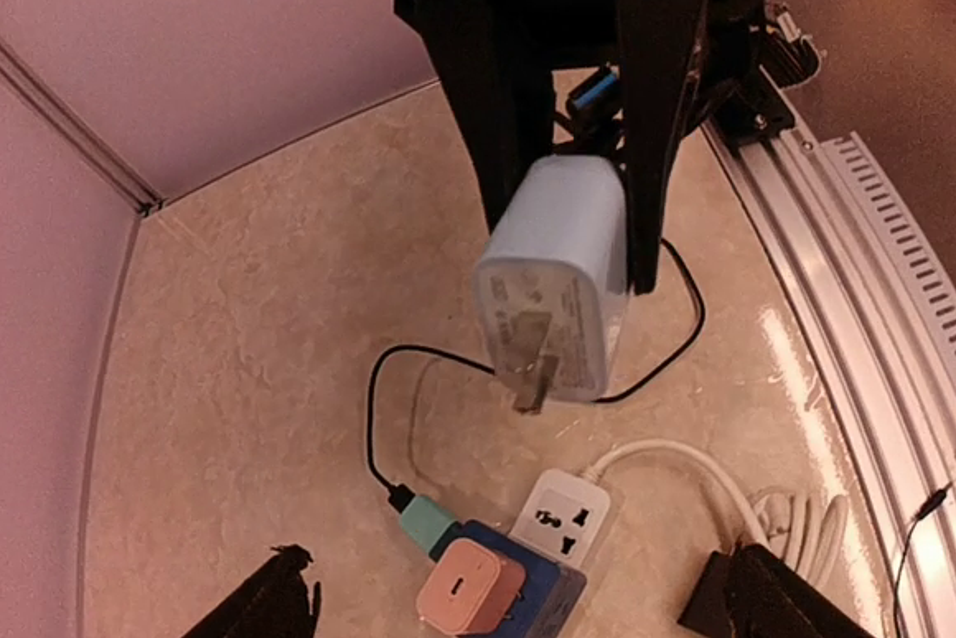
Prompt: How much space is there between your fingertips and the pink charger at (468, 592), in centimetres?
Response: I estimate 15.5cm.

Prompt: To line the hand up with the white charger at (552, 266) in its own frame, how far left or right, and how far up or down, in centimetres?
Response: Shift 0.7cm to the right and 4.4cm up.

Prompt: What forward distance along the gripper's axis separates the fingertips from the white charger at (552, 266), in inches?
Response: Still 1.5in.

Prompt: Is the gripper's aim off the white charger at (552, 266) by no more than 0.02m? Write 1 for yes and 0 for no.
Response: 0

